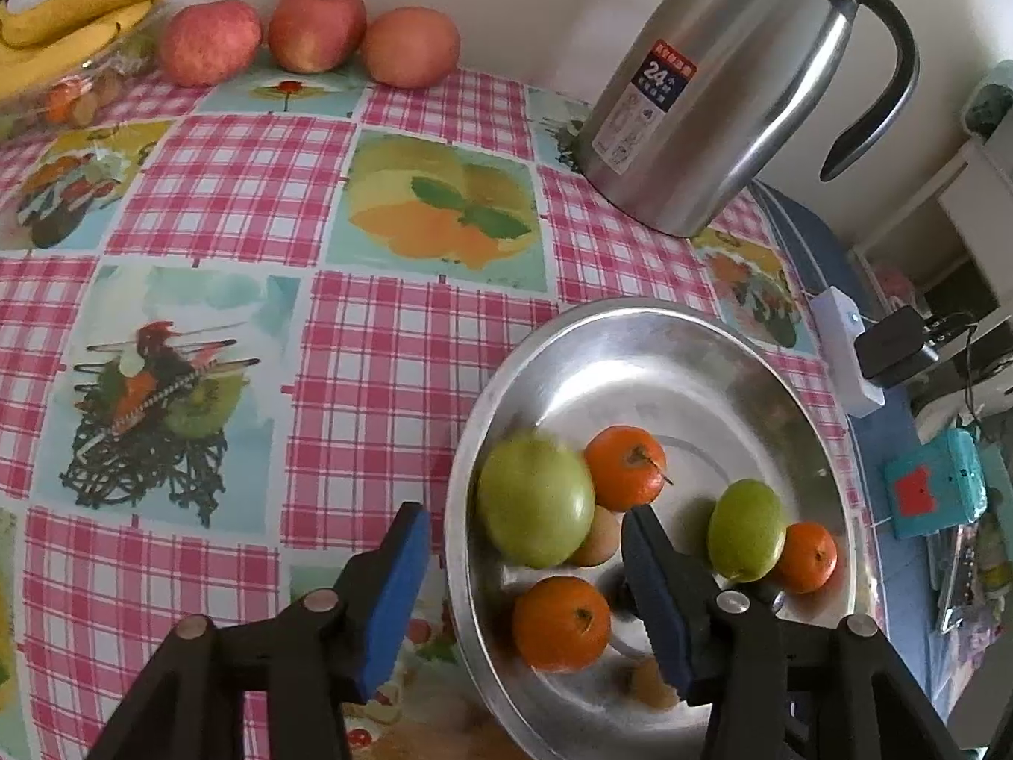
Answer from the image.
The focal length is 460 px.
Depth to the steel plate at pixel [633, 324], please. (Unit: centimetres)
21.2cm
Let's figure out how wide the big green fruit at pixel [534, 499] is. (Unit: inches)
1.6in
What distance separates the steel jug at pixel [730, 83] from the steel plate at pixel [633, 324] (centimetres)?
16.5cm
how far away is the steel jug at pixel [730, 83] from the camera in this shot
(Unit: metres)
0.205m
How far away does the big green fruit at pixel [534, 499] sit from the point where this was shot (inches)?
5.6in
